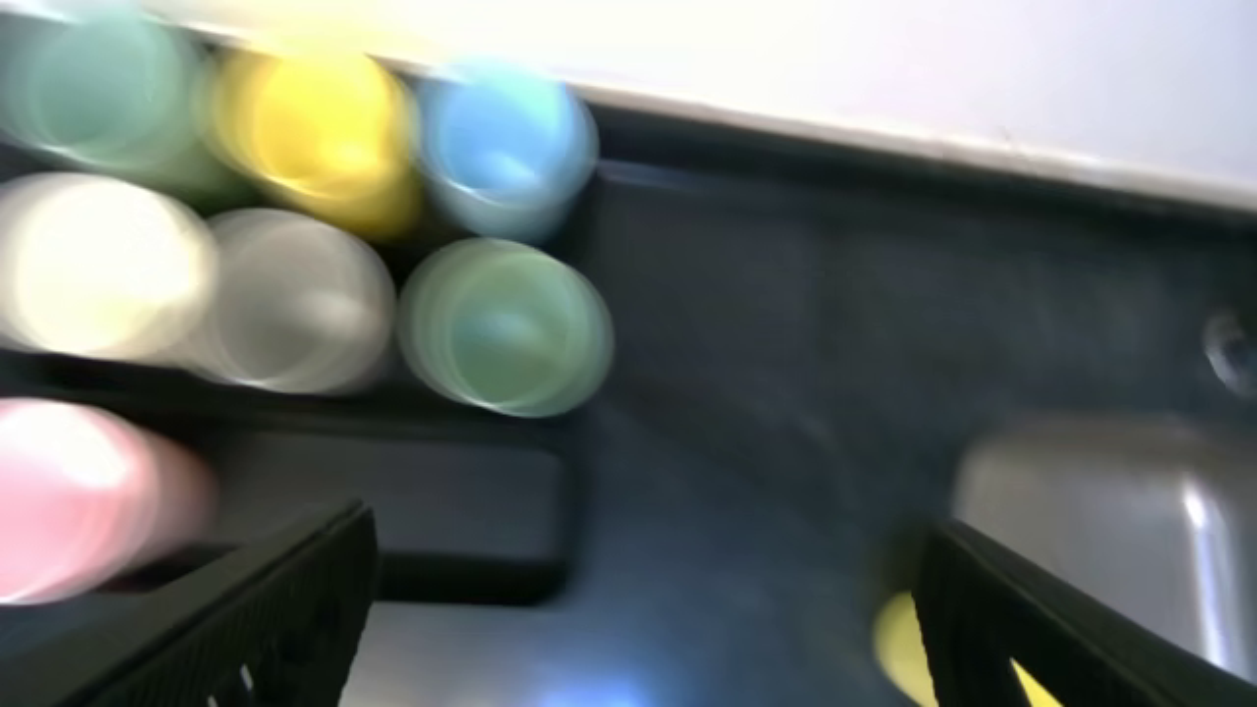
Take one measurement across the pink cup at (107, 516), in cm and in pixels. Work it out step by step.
Real size: about 6.8 cm
Opposite edges: (107, 413), (107, 580)
Apparent size = 580 - 413 = 167 px
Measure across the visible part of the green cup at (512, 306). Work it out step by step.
Real size: about 7.5 cm
Opposite edges: (484, 407), (530, 246)
Apparent size = sqrt((530 - 484)^2 + (407 - 246)^2) = 167 px
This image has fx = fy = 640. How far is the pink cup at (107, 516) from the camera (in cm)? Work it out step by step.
Depth = focal length * real size / apparent size = 640 * 6.8 / 167 = 26.1 cm
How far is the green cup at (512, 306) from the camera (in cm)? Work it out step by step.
Depth = focal length * real size / apparent size = 640 * 7.5 / 167 = 28.7 cm
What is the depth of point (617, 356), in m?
0.38
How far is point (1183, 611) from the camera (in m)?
0.41
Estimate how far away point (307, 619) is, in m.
0.08
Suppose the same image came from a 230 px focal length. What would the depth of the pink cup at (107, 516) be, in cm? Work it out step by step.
Depth = focal length * real size / apparent size = 230 * 6.8 / 167 = 9.4 cm
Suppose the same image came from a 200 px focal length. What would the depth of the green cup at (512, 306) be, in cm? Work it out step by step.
Depth = focal length * real size / apparent size = 200 * 7.5 / 167 = 9.0 cm
